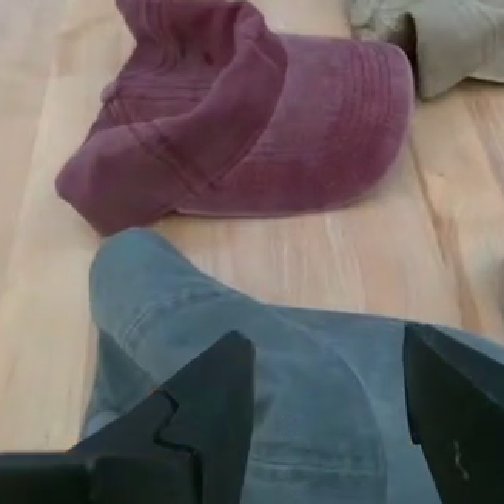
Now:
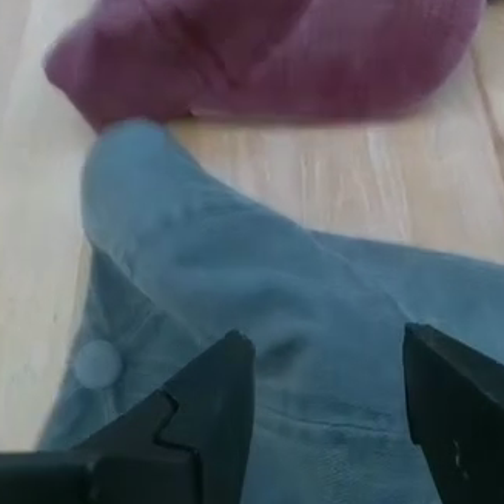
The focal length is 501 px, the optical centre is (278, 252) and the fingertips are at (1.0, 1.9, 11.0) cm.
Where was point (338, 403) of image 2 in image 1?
[298, 448]
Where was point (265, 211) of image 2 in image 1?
[240, 296]
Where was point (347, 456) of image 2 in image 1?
[304, 490]
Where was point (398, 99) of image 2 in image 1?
[348, 190]
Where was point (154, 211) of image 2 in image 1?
[150, 301]
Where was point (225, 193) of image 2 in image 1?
[207, 283]
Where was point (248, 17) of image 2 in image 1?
[220, 135]
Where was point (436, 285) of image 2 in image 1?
[382, 348]
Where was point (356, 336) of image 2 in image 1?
[313, 393]
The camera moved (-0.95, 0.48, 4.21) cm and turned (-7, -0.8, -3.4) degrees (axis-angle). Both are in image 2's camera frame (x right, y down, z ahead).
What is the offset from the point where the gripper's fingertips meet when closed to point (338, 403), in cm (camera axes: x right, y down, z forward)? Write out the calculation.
Match in image 1: (298, 448)
Lens distortion: small
Without the rotation = (298, 448) rotated by (7, 0.8, 3.4) degrees = (295, 381)
Disparity in x = 295 - 338 = -43 px
Pixels from centre = 295 - 278 = 17 px
Depth = (focal length * move right - pixels from centre * move ahead) / disparity = (501 * (-0.95) - 17 * 4.21) / (-43) = (-475.95 - 71.57) / (-43) = -547.52 / (-43) = 12.7 cm
Right of the camera = (x - centre x) * depth / focal length = (338 - 278) * 12.7 / 501 = 1.5 cm
Down from the camera = (y - centre y) * depth / focal length = (403 - 252) * 12.7 / 501 = 3.8 cm
From the fingertips = (right, down, depth) - fingertips = (1.5, 3.8, 12.7) - (1.0, 1.9, 11.0) = (0.5, 1.9, 1.7) cm
Between the fingers? no
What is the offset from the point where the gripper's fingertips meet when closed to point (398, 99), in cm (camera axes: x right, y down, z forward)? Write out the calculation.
Match in image 1: (348, 190)
Lens distortion: small
Without the rotation = (348, 190) rotated by (7, 0.8, 3.4) degrees = (362, 131)
Disparity in x = 362 - 398 = -36 px
Pixels from centre = 362 - 278 = 84 px
Depth = (focal length * move right - pixels from centre * move ahead) / disparity = (501 * (-0.95) - 84 * 4.21) / (-36) = (-475.95 - 353.64) / (-36) = -829.59 / (-36) = 23.0 cm
Right of the camera = (x - centre x) * depth / focal length = (398 - 278) * 23.0 / 501 = 5.5 cm
Down from the camera = (y - centre y) * depth / focal length = (99 - 252) * 23.0 / 501 = -7.0 cm
From the fingertips = (right, down, depth) - fingertips = (5.5, -7.0, 23.0) - (1.0, 1.9, 11.0) = (4.5, -8.9, 12.0) cm
Between the fingers? no
